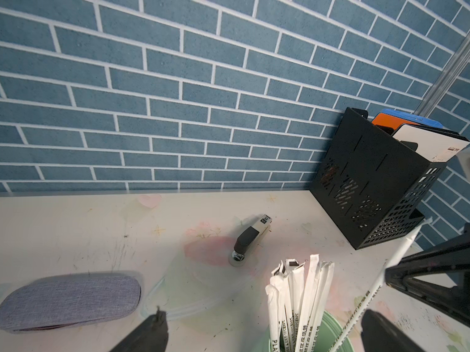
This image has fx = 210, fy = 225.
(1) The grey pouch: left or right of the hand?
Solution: left
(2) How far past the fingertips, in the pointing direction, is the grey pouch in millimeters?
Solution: ~138 millimeters
